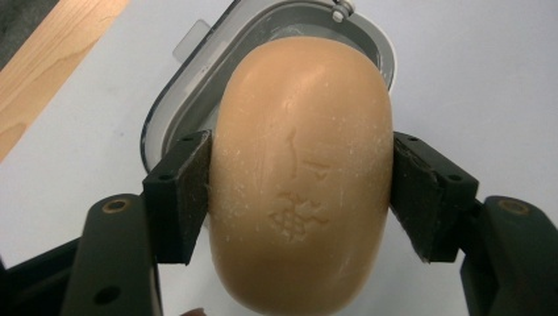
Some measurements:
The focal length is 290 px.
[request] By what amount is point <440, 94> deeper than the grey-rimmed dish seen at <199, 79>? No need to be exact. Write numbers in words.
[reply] four centimetres
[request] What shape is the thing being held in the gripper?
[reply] A rounded oval bar
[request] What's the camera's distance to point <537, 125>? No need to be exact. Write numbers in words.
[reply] eighteen centimetres
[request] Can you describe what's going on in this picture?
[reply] A black two-fingered gripper is holding a smooth, tan bar that looks like soap, with markings pressed into its face. Behind it, a grey-rimmed container sits on a white surface. Some light wood and a dark patch show in the top left corner.
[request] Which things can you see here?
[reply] A tan bar that looks like soap, two black gripper fingers, a grey-rimmed container, a white surface and a strip of wood.
